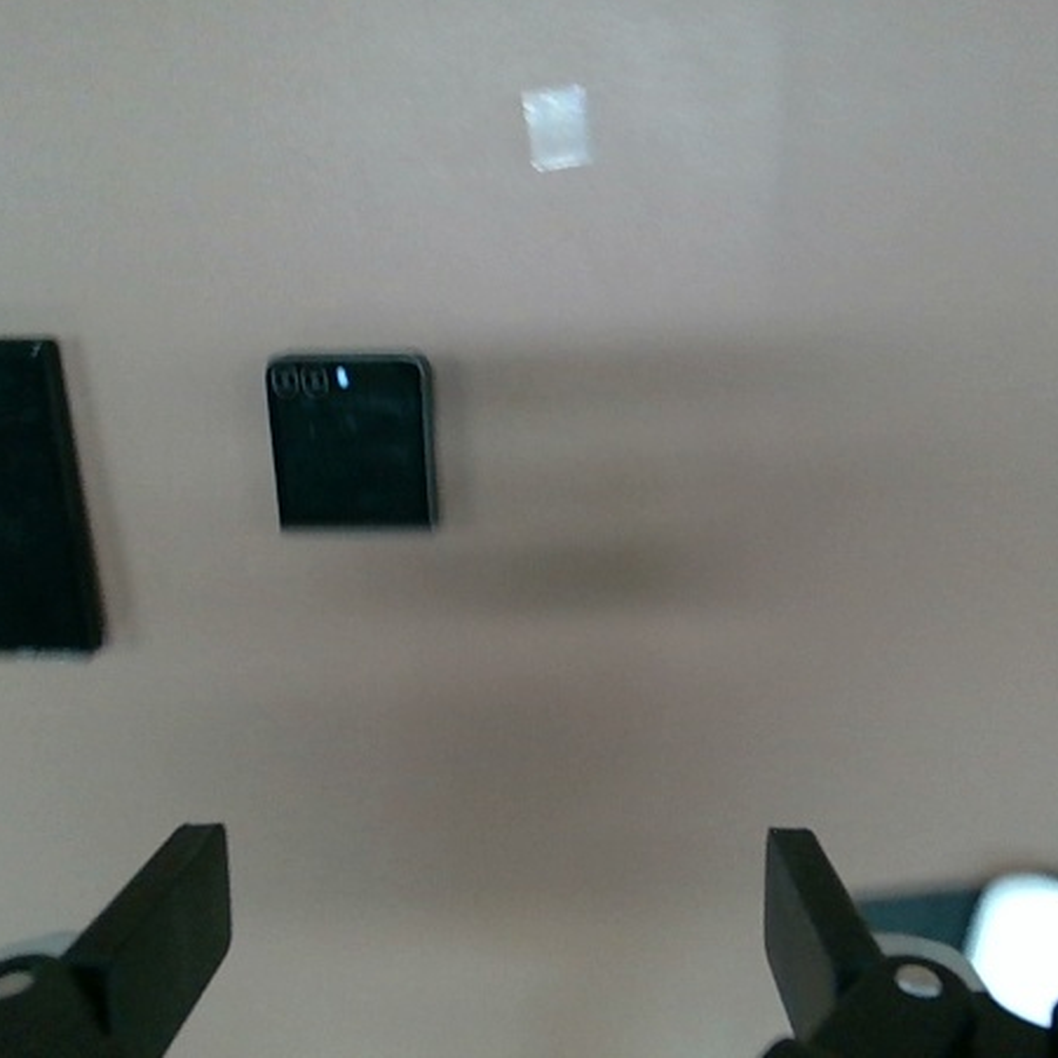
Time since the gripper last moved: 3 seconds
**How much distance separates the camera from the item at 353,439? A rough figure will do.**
16 inches.

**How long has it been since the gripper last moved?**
It has been 3 seconds since the gripper last moved.

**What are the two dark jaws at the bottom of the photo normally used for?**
They are used for gripping and holding objects.

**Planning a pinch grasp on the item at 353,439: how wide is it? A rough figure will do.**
3 inches.

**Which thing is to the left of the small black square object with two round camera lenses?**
A larger black rectangular object, partly cut off by the photo's edge, is to its left.

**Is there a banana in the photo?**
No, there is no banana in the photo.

